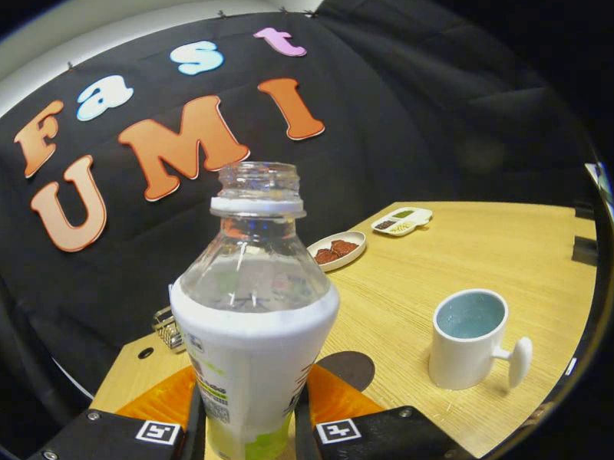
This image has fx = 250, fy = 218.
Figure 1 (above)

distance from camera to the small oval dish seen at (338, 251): 65.4 cm
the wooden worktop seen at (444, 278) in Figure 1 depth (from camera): 42.3 cm
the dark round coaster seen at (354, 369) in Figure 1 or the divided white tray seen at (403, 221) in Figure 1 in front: The dark round coaster
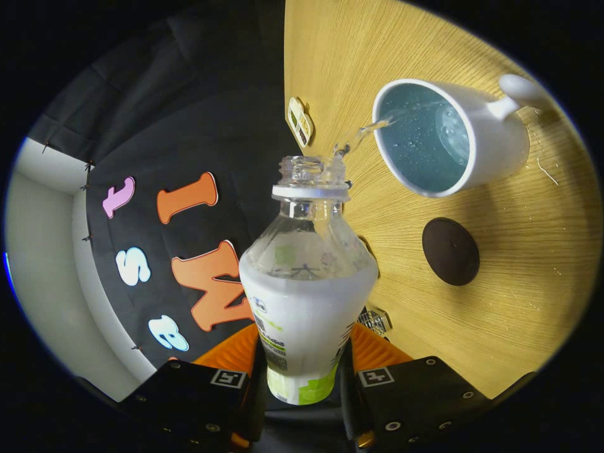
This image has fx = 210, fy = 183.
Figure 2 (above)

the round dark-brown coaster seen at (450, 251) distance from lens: 25.3 cm
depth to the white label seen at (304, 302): 7.0 cm
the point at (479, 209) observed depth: 18.3 cm
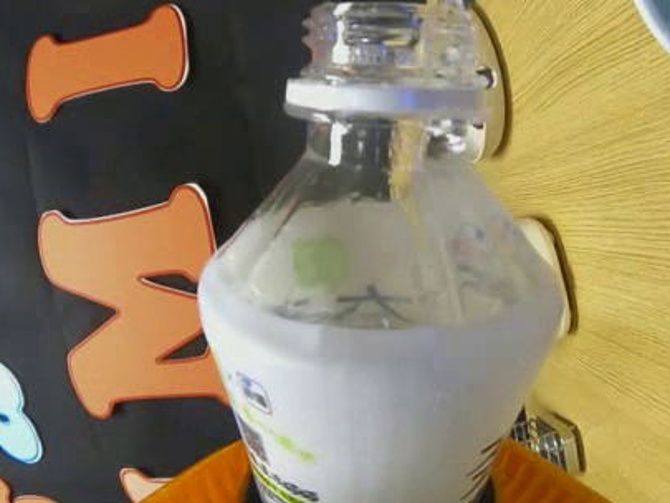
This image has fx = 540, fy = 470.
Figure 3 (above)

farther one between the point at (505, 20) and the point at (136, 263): The point at (136, 263)
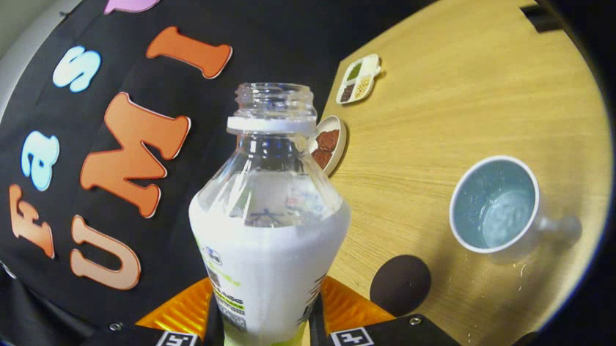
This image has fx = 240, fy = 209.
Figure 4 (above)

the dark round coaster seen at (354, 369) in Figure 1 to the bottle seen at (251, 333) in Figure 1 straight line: 31.1 cm
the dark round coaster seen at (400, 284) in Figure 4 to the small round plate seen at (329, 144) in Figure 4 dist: 43.8 cm
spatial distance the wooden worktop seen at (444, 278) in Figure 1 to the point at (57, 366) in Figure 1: 119.1 cm
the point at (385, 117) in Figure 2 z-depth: 16.8 cm
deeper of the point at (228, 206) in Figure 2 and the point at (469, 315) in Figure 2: The point at (228, 206) in Figure 2
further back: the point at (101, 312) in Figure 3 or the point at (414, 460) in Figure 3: The point at (101, 312) in Figure 3
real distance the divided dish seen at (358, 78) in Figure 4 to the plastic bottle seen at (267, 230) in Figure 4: 69.6 cm
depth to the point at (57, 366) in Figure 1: 40.7 cm
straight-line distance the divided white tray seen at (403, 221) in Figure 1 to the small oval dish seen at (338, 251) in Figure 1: 23.0 cm
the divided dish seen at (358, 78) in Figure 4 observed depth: 65.5 cm
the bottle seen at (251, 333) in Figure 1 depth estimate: 6.3 cm
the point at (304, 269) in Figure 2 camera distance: 7.5 cm
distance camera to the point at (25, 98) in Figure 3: 79.5 cm
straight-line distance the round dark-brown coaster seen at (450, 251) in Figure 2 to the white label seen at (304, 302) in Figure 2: 29.0 cm
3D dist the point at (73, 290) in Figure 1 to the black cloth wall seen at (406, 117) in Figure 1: 160.0 cm
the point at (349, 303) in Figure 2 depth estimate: 7.5 cm
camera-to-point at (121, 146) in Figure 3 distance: 77.3 cm
